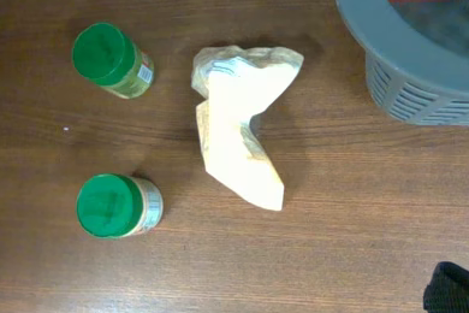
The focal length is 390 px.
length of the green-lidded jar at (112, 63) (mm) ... 94
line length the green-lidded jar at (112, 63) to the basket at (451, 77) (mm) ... 345
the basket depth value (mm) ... 173
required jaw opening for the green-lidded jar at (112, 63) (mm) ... 60
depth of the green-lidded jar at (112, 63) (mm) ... 425
